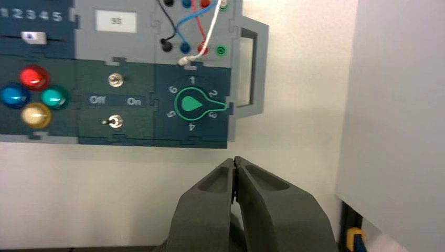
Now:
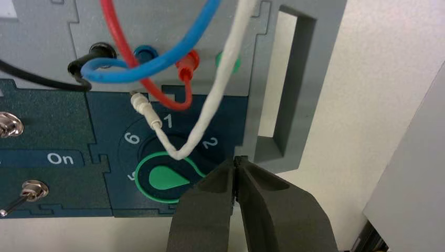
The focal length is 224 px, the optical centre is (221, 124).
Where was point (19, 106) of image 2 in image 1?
[124, 71]
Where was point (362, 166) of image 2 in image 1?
[321, 148]
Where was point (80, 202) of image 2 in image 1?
[137, 133]
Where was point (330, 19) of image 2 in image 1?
[263, 33]
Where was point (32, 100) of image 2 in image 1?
[130, 67]
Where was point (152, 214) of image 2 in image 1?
[178, 145]
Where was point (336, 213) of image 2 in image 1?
[313, 195]
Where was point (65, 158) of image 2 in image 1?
[137, 101]
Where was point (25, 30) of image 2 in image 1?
[137, 37]
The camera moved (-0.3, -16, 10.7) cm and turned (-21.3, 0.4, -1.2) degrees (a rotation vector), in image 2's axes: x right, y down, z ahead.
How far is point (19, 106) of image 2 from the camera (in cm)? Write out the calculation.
In image 1: (124, 71)
Lens distortion: small
With the camera's turn undone = (124, 71) rotated by (21.3, -0.4, 1.2) degrees = (106, -34)
Shift in y = -34 - 106 = -140 px
Pixels from centre = -34 - 124 = -158 px
Depth = (focal length × move down - pixels from centre × move ahead) / shift = (224 × (-16) - (-158) × 10.7) / (-140) = (-3584 - (-1690.6)) / (-140) = -1893.4 / (-140) = 13.5 cm
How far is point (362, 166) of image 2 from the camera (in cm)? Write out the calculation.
In image 1: (321, 148)
Lens distortion: small
With the camera's turn undone = (321, 148) rotated by (21.3, -0.4, 1.2) degrees = (322, 65)
Shift in y = 65 - 166 = -101 px
Pixels from centre = 65 - 124 = -59 px
Depth = (focal length × move down - pixels from centre × move ahead) / shift = (224 × (-16) - (-59) × 10.7) / (-101) = (-3584 - (-631.3)) / (-101) = -2952.7 / (-101) = 29.2 cm
